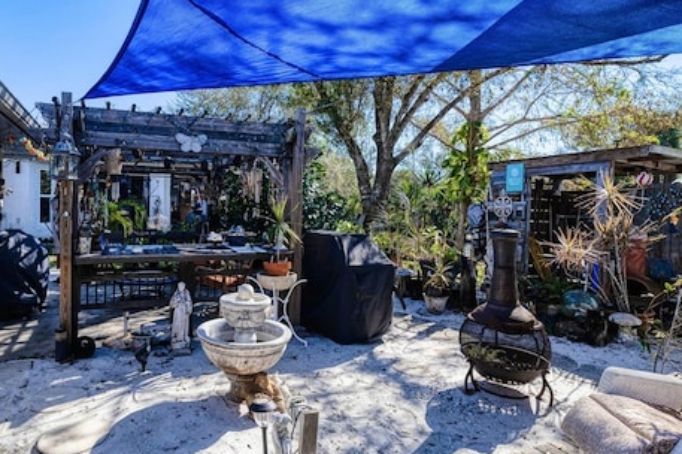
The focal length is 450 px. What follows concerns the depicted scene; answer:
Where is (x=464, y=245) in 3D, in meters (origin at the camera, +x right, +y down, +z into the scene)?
(1.98, 0.32, 7.64)

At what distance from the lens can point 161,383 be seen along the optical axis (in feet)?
13.4

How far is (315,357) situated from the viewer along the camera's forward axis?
510cm

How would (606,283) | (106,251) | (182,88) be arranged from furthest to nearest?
(606,283) > (106,251) > (182,88)

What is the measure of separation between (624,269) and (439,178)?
5427 millimetres

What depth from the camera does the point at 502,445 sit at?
328 centimetres

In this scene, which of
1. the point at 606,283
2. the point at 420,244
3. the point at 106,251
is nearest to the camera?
the point at 106,251

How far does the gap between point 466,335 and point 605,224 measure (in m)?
3.62

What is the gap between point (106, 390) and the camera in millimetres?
3847

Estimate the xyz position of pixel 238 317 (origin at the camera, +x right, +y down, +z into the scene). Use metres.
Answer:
(-0.85, 0.74, 3.62)

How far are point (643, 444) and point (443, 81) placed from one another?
9882 mm

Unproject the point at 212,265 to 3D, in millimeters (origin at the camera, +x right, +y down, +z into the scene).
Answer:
(-2305, 684, 7847)

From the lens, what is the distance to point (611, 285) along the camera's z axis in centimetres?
705

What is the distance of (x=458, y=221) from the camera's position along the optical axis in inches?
318

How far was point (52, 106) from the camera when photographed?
15.5 ft

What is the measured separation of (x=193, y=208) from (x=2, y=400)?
8594 millimetres

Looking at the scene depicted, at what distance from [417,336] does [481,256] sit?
92.9 inches

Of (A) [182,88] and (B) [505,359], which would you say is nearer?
(A) [182,88]

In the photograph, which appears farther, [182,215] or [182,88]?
[182,215]

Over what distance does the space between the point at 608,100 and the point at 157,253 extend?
1083cm

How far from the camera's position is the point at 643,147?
6.71 metres

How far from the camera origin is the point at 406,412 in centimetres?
378

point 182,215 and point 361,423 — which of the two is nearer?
point 361,423
